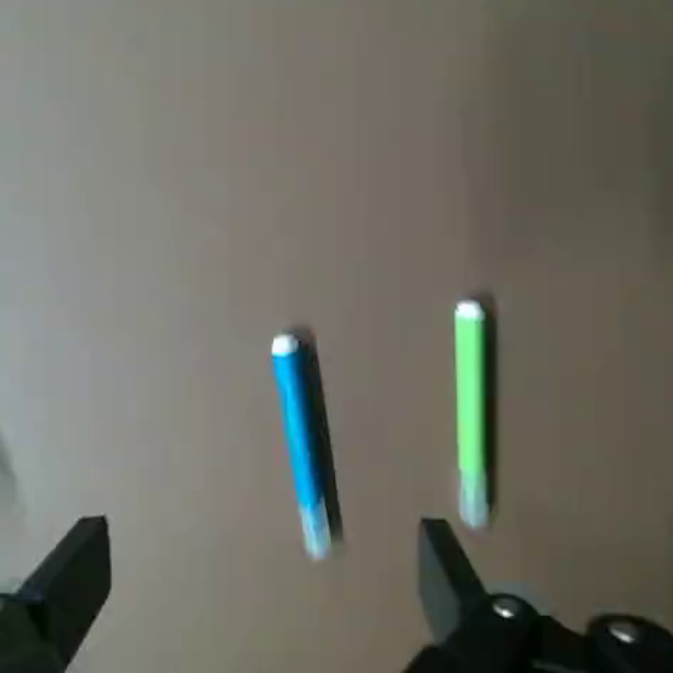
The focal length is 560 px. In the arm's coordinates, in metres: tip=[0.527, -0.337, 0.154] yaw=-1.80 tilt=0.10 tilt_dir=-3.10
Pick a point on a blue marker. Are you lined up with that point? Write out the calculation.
Blue marker: at (288, 357)
Spot straight below the gripper: (276, 379)
Error right in the picture ≈ 0.007 m
Error up in the picture ≈ 0.012 m
Picture right, in the arm's axes = (cos(yaw), sin(yaw)) = (cos(-1.80), sin(-1.80)) = (-0.227, -0.974)
Picture up, in the arm's axes = (-sin(yaw), cos(yaw)) = (0.974, -0.227)
Move = error right × picture right + error up × picture up = 0.007 × (-0.227, -0.974) + 0.012 × (0.974, -0.227) = (0.010, -0.010) m
New position = tip + move = (0.527, -0.337) + (0.010, -0.010) = (0.537, -0.347) m
Distance to move = √(0.010² + (-0.010)²) = 0.014 m
Lined up (within 0.02 m)? 0.014 < 0.02, so yes
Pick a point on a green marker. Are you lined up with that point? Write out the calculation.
Green marker: at (470, 314)
Spot straight below the gripper: (276, 379)
Error right in the picture ≈ 0.102 m
Error up in the picture ≈ 0.034 m
Picture right, in the arm's axes = (cos(yaw), sin(yaw)) = (cos(-1.80), sin(-1.80)) = (-0.227, -0.974)
Picture up, in the arm's axes = (-sin(yaw), cos(yaw)) = (0.974, -0.227)
Move = error right × picture right + error up × picture up = 0.102 × (-0.227, -0.974) + 0.034 × (0.974, -0.227) = (0.010, -0.107) m
New position = tip + move = (0.527, -0.337) + (0.010, -0.107) = (0.537, -0.444) m
Distance to move = √(0.010² + (-0.107)²) = 0.107 m
Lined up (within 0.02 m)? 0.107 ≥ 0.02, so no
